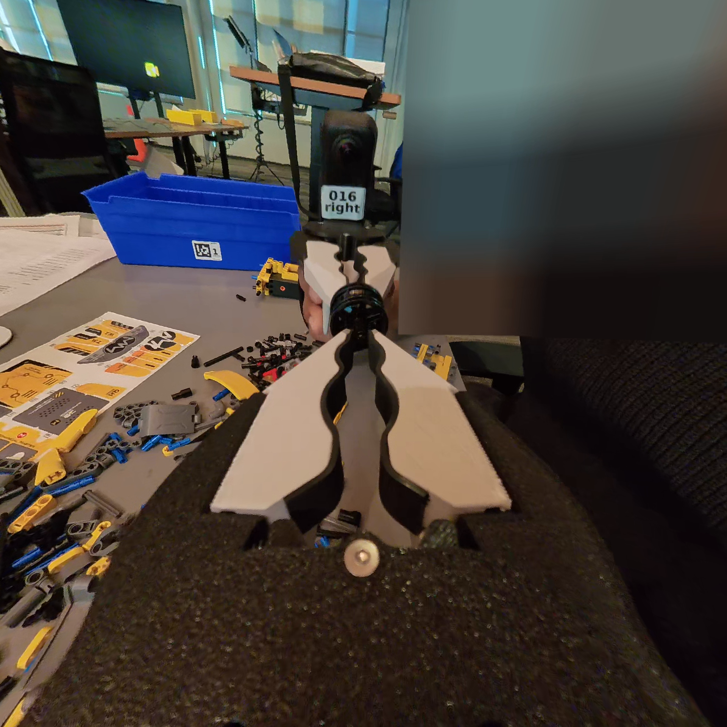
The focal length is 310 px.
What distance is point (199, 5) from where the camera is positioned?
15.851 feet

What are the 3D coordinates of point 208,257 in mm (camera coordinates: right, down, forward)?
(-253, -173, 500)

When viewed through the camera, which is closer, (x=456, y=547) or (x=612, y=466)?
(x=456, y=547)

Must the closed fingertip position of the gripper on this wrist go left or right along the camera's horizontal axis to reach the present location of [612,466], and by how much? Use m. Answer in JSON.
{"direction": "right", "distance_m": 0.205}

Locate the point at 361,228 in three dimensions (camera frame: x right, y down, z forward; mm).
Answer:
(-2, -124, 280)

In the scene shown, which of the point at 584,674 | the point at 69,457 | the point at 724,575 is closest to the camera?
the point at 584,674

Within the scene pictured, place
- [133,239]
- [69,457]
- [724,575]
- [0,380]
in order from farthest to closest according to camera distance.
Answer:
[133,239] > [0,380] > [69,457] > [724,575]

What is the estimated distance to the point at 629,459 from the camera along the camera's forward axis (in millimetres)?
230

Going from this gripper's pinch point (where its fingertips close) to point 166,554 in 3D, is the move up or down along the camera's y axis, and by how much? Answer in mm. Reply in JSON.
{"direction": "down", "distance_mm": 49}

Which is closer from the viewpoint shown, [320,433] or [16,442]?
[320,433]

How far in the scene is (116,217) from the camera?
17.19 inches

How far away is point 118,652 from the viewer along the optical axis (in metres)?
0.04

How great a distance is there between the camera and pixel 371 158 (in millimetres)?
249

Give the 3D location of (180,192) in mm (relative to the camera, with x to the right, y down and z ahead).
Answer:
(-356, -332, 593)

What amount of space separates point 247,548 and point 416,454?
41mm

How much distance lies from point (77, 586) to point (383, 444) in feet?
0.60

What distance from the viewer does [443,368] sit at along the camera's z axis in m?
0.36

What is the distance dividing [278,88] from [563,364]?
1.76 m

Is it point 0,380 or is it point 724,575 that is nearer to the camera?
point 724,575

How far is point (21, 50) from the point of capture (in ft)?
16.40

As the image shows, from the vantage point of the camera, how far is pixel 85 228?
0.57m

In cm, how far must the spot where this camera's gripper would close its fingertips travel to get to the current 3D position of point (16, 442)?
28.8

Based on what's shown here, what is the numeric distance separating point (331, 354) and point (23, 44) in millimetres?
8969

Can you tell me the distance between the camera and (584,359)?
0.801 feet

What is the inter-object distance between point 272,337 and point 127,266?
12.11 inches

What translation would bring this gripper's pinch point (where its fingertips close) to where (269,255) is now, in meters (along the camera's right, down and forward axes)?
(-0.158, -0.167, 0.360)

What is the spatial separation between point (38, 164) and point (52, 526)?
6.900 feet
